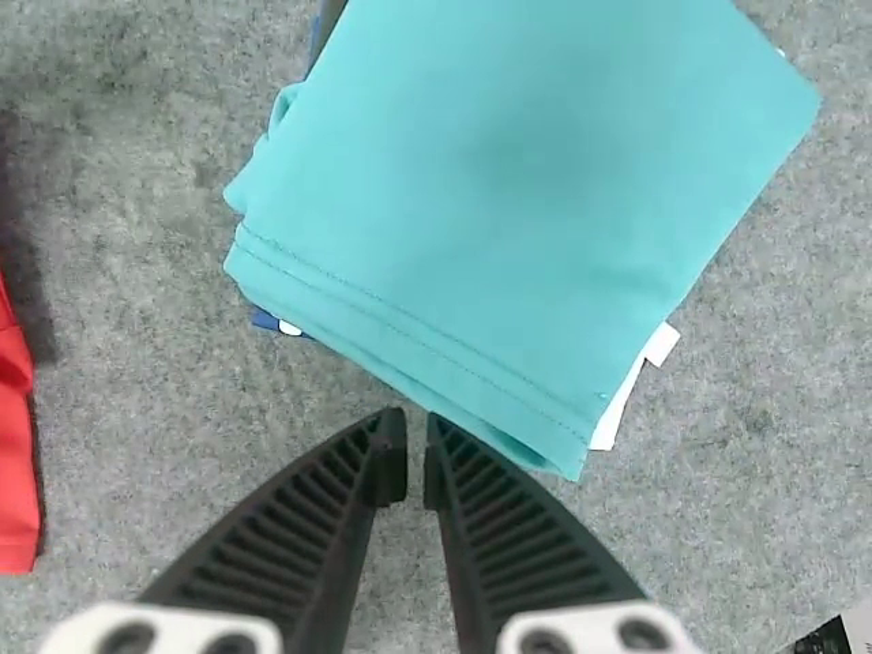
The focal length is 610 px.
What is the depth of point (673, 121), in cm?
19.5
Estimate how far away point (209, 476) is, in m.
0.27
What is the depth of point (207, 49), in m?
0.26
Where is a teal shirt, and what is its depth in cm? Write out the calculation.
Position in the image: (517, 205)
Edges: (327, 43), (692, 284)
Size in the image = sqrt((692 - 327)**2 + (284 - 43)**2) = 437 px
True size ~ 14.0 cm
Distance = focal length * true size / size in the image = 610 * 14.0 / 437 = 19.5 cm
